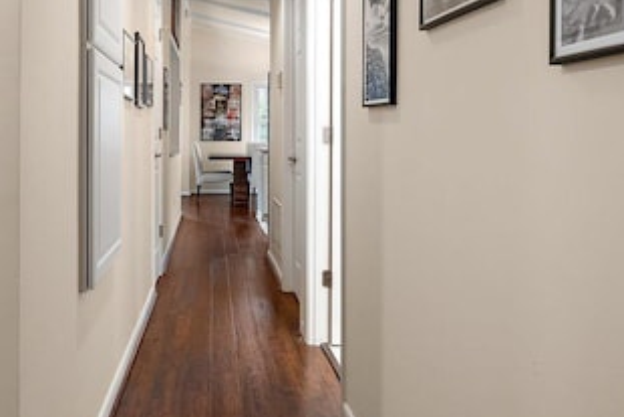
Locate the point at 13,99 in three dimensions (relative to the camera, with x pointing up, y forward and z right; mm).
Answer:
(232, 1205, -644)

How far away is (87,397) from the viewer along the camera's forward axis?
2.02 m

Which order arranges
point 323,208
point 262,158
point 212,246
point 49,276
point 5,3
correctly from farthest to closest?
point 262,158 → point 212,246 → point 323,208 → point 49,276 → point 5,3

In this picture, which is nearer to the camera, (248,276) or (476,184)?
(476,184)

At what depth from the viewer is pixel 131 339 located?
3.02 meters

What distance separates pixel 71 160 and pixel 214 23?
30.5 feet

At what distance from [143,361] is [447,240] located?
206 cm

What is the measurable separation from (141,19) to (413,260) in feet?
7.34

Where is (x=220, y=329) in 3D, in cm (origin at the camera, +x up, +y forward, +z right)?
(-69, 358, -55)

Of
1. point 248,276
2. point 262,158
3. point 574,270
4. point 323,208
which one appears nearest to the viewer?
point 574,270

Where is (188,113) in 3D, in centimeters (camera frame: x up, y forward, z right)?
(161, 993, -211)

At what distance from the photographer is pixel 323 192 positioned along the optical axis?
136 inches

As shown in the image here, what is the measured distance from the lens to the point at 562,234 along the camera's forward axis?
102cm

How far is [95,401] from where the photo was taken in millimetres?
2153

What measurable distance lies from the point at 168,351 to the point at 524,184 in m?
2.48

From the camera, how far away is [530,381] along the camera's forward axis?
1.14 m

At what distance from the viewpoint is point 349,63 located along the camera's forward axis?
2415 millimetres

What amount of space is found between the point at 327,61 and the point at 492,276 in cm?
237

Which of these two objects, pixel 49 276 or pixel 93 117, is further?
pixel 93 117

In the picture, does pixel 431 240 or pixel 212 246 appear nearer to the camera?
pixel 431 240

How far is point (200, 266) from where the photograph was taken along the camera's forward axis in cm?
511

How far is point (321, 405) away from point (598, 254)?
1978 millimetres

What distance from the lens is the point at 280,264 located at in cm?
476
